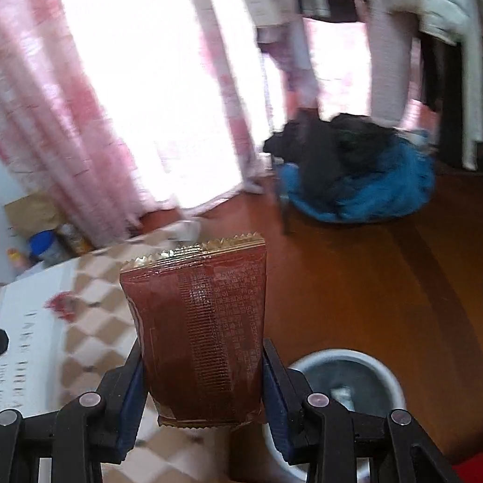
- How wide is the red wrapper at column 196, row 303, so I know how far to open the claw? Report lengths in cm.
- That'd be about 5 cm.
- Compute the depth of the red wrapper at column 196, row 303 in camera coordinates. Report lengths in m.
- The depth is 0.10 m.
